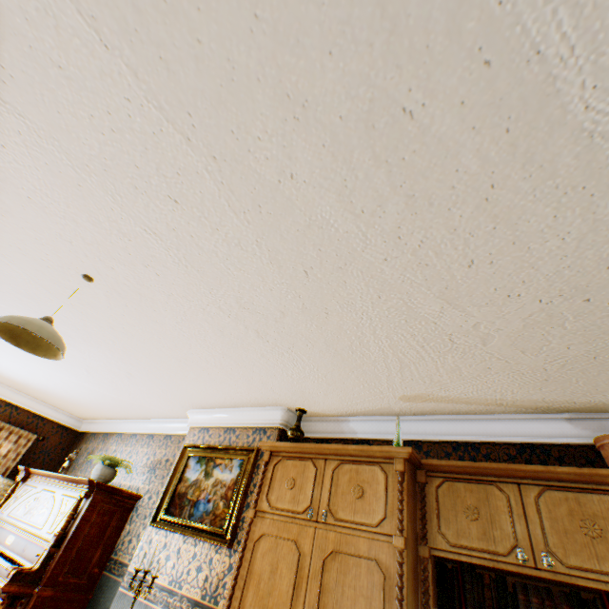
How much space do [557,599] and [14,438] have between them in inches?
336

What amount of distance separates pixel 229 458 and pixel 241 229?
10.6 ft

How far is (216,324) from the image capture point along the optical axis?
9.02ft

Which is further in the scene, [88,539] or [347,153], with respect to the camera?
[88,539]

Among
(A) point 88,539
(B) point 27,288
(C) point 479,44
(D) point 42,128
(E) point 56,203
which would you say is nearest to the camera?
(C) point 479,44

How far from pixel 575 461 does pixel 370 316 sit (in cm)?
216

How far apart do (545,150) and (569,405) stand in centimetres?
234

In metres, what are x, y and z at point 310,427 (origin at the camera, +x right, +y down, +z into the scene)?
(0.08, 1.60, 3.95)

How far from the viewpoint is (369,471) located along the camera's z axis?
7.87 feet

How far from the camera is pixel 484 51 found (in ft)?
3.44

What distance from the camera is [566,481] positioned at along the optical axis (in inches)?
78.1

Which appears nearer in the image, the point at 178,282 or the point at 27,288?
the point at 178,282

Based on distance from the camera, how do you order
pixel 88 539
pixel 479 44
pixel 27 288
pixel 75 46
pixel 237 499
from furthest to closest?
pixel 88 539 > pixel 237 499 > pixel 27 288 > pixel 75 46 > pixel 479 44

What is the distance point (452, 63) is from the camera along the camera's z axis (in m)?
1.09

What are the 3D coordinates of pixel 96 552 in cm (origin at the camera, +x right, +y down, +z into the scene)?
(-278, 332, 407)

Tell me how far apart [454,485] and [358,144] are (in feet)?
7.98

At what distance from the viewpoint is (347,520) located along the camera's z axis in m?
2.24

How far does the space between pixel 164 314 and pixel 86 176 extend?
1311 millimetres

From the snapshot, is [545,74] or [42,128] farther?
[42,128]

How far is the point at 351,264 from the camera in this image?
1.88 m

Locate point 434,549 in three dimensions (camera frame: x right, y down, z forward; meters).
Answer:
(0.90, 1.69, 2.11)

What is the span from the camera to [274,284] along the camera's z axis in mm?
2170

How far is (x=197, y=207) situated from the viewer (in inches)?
71.0
